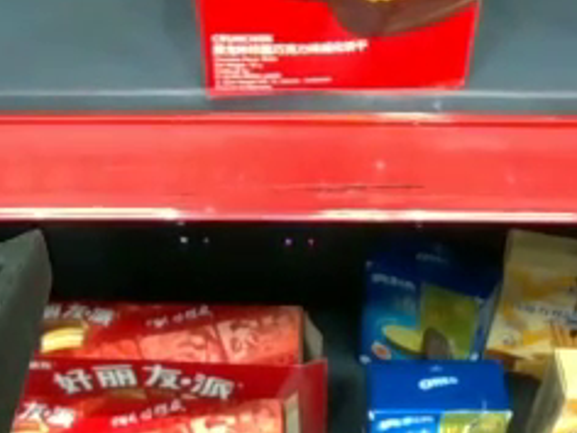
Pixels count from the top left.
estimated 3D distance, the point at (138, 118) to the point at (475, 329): 38.5 cm
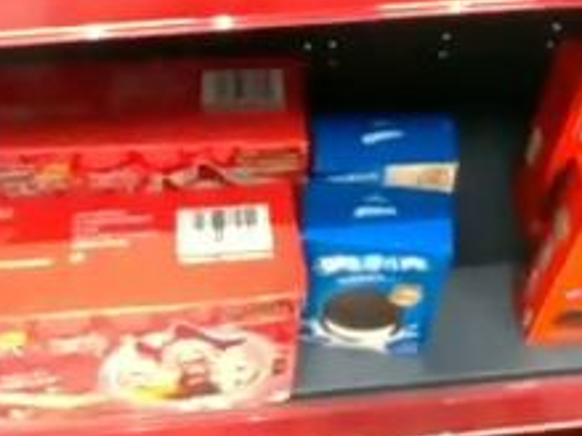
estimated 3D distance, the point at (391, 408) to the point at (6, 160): 31.3 cm
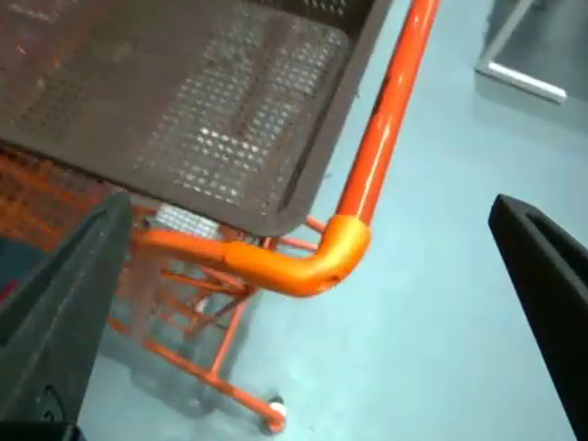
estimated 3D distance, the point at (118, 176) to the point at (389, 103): 22.1 cm
